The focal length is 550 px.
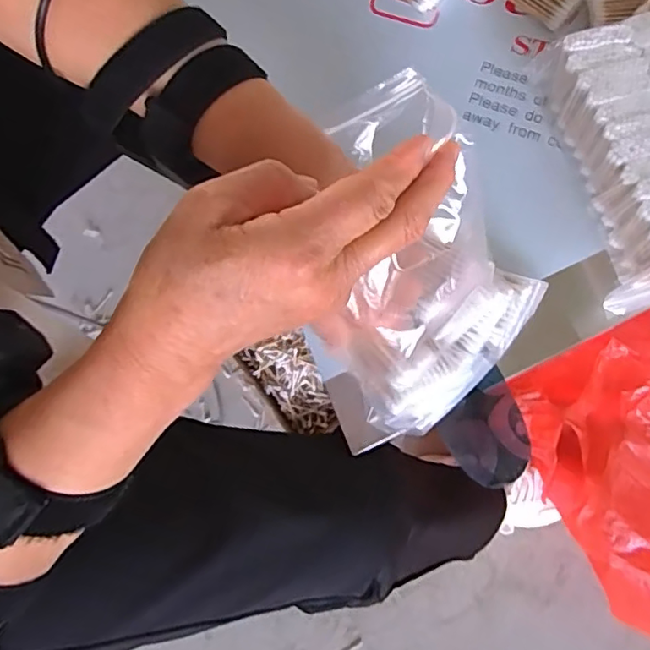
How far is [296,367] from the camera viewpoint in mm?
837

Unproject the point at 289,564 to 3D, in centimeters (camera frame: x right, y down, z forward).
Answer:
(-1.6, 14.3, 38.7)

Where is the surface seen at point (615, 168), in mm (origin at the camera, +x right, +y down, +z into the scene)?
(220, -117, 372)

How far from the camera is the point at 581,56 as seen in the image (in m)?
0.374

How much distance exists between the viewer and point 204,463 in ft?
1.371

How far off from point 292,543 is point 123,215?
2.735 feet

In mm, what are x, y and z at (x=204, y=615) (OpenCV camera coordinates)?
(-66, 170, 394)

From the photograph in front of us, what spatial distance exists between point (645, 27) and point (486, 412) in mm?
327

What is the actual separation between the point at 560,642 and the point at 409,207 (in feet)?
2.579

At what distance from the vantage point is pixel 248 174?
0.226 metres

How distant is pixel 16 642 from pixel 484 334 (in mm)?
327

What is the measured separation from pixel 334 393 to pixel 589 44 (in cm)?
33.8

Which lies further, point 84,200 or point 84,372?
point 84,200

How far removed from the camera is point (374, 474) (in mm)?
435

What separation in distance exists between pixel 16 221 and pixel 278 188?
366 mm

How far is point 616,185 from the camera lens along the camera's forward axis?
376 millimetres

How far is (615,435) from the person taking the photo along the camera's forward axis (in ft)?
2.093

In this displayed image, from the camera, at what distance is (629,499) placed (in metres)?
0.623

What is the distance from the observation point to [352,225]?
21.2cm
